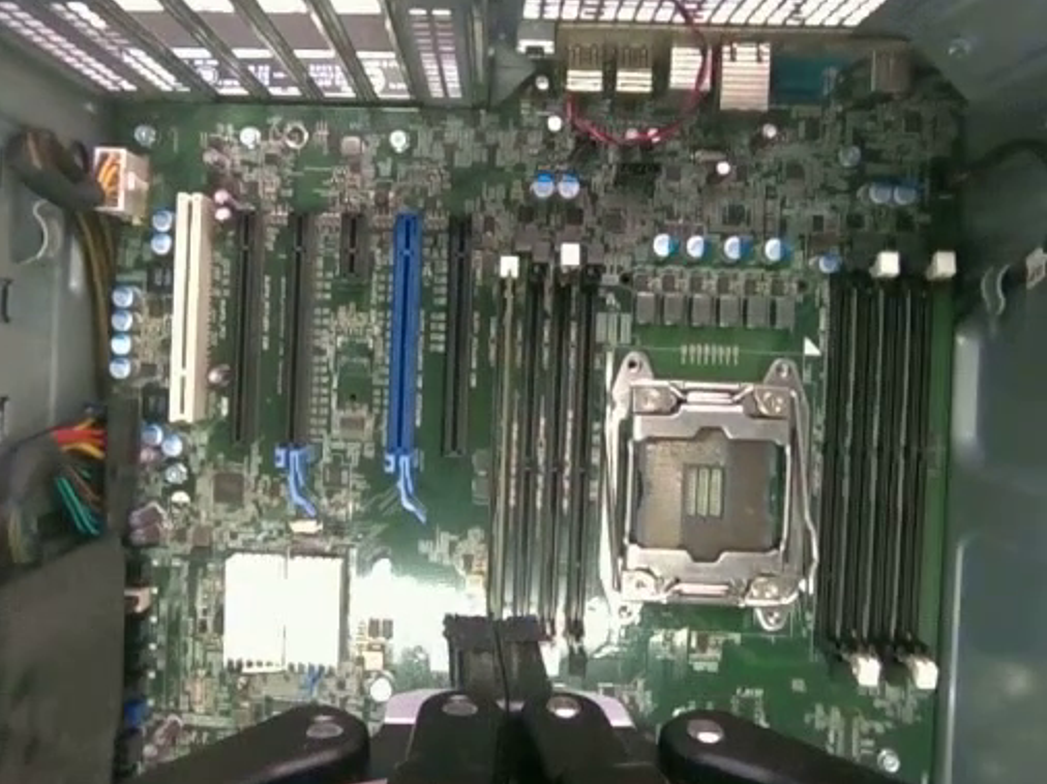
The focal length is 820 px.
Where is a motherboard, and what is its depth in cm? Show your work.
Position in the image: (458, 363)
Edges: (144, 411), (946, 430)
Apparent size = sqrt((946 - 144)^2 + (430 - 411)^2) = 802 px
Physical size ≈ 30.6 cm
Depth = focal length * physical size / apparent size = 820 * 30.6 / 802 = 31.3 cm
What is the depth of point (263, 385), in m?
0.32
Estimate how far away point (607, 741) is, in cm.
9.1
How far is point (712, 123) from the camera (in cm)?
30.8
